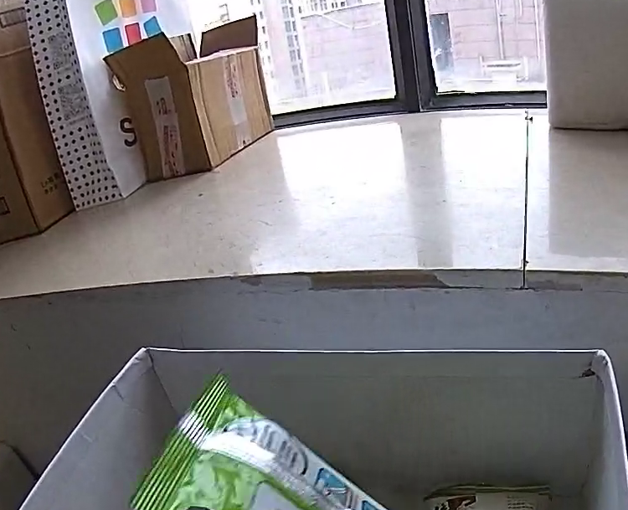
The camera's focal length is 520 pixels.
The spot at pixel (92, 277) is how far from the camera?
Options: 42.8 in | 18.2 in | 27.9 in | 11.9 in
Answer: 18.2 in
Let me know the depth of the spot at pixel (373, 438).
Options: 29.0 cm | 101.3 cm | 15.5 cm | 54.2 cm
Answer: 29.0 cm
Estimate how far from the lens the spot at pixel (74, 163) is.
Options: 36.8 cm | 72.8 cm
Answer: 72.8 cm
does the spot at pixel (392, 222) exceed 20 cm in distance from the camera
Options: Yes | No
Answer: Yes
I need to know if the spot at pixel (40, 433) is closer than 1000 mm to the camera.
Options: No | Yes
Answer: Yes
